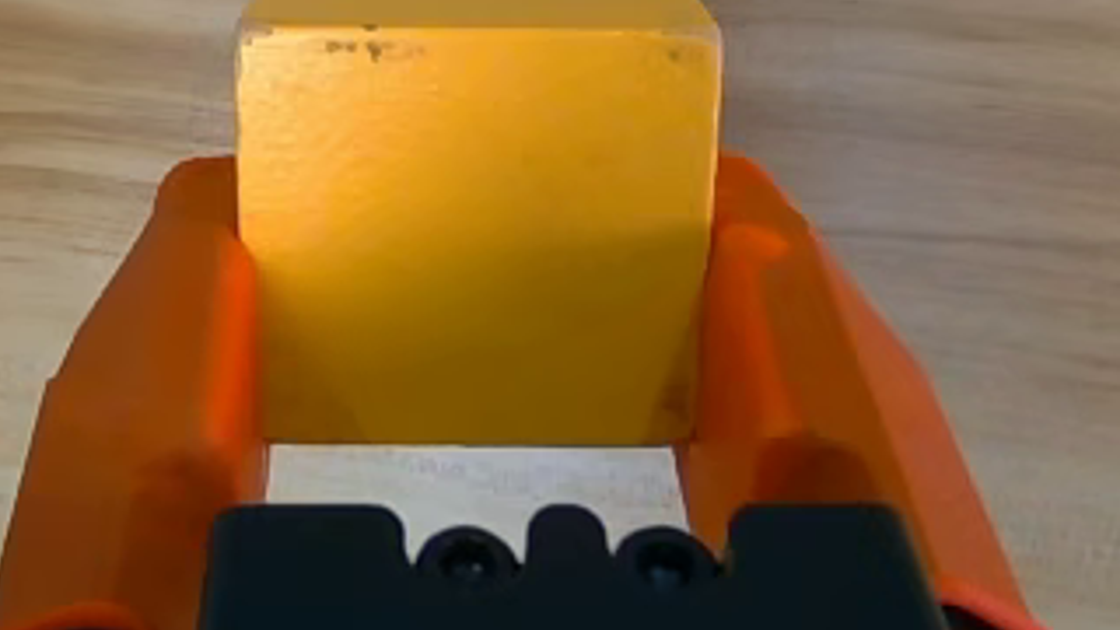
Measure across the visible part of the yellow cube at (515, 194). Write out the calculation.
True span ≈ 4.2 cm
Edge pixels: (239, 194), (712, 194)
Span in pixels = 712 − 239 = 473 px
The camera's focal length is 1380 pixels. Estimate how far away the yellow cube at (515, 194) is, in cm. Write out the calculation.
Depth = focal length × true span / span in pixels = 1380 × 4.2 / 473 = 12.3 cm
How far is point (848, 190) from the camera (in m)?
0.250
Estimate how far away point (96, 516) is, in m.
0.096
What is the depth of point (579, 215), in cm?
12.4
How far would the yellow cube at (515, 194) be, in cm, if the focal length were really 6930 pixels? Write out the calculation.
Depth = focal length × true span / span in pixels = 6930 × 4.2 / 473 = 61.5 cm
